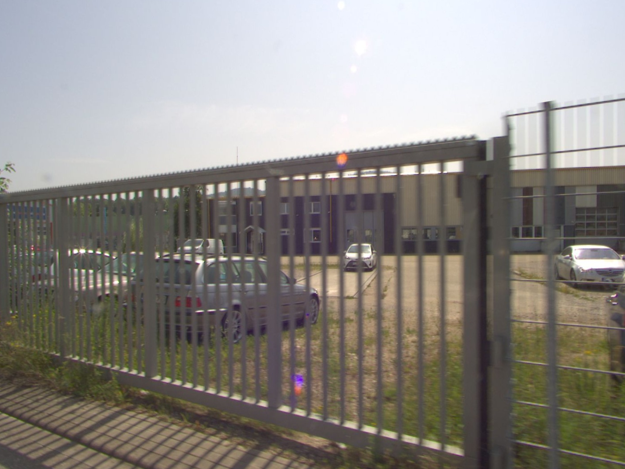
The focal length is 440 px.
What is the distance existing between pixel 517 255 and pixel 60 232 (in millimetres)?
4748

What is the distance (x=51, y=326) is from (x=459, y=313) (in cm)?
916

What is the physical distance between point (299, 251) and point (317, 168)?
597 millimetres

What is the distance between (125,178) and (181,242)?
974 mm

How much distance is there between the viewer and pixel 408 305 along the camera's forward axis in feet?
42.0

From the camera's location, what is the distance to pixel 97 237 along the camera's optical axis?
4687 millimetres

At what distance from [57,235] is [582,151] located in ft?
17.1

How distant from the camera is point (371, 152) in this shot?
2.95 metres

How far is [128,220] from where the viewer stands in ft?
14.3

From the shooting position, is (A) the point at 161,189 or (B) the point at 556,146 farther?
(A) the point at 161,189

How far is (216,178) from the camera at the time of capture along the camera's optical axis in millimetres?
3683

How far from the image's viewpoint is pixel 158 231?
168 inches

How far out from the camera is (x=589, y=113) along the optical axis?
6.71 feet

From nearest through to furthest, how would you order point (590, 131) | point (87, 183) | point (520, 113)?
point (590, 131) < point (520, 113) < point (87, 183)

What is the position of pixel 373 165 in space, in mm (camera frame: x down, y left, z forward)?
(-444, -410, 2928)

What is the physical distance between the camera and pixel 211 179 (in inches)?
147

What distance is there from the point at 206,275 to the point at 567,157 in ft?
9.22

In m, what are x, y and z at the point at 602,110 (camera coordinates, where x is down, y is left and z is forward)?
(-0.56, -1.36, 2.04)

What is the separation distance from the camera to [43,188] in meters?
5.19

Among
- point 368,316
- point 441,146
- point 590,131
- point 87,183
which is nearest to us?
point 590,131

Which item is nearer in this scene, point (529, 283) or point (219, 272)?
point (529, 283)

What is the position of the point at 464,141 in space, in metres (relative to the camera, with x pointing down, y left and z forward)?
(-0.54, -0.92, 2.64)
